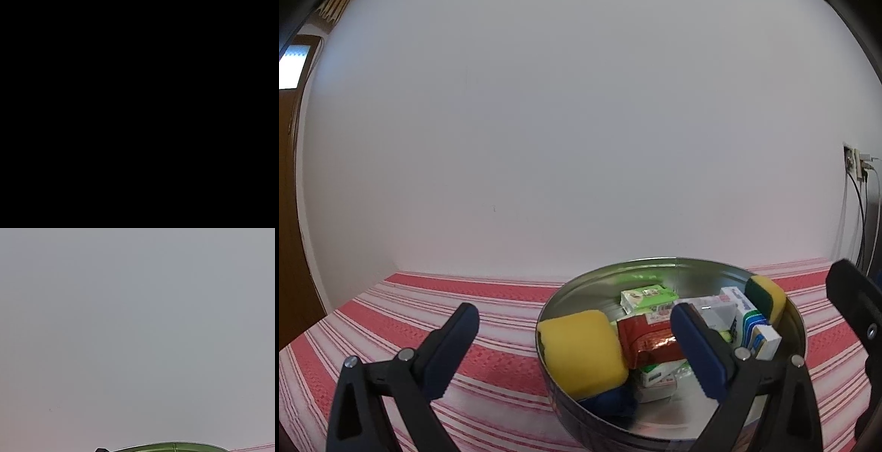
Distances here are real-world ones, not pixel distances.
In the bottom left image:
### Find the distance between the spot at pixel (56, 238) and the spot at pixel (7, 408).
Around 431 millimetres.

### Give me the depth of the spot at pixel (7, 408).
Around 514 millimetres.

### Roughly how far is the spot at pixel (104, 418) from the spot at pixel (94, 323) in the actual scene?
Around 185 millimetres.

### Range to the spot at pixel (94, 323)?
Around 429 millimetres.

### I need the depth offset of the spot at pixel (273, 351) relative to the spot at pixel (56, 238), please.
Around -126 millimetres.

